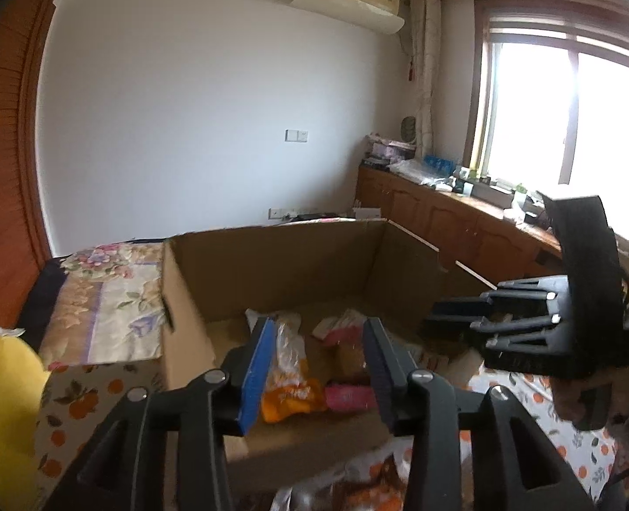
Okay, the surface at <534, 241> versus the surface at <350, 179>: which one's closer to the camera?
The surface at <534, 241>.
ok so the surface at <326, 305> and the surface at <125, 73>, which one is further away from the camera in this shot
The surface at <125, 73>.
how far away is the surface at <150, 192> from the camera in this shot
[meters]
Roughly 1.54 m.
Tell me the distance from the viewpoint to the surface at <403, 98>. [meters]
Roughly 2.03 m.
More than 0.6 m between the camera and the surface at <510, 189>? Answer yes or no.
Yes.
